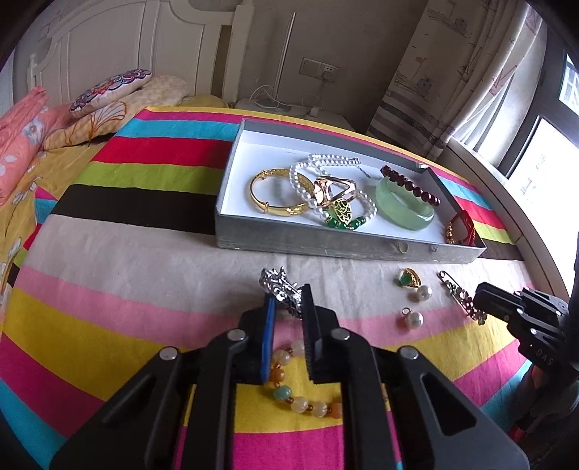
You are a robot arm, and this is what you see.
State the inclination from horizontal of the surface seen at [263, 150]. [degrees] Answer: 4 deg
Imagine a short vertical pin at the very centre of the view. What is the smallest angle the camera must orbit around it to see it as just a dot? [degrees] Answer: 43 deg
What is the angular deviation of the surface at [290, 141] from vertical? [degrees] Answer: 21 deg
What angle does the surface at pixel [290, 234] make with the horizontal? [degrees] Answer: 90 deg
